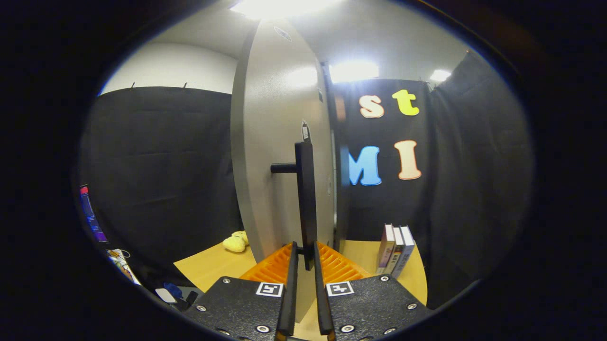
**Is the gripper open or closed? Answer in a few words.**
Nearly closed

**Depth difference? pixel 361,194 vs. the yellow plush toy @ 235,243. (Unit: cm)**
28cm

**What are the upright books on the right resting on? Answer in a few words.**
The yellowish tabletop

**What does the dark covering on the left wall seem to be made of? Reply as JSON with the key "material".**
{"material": "fabric"}

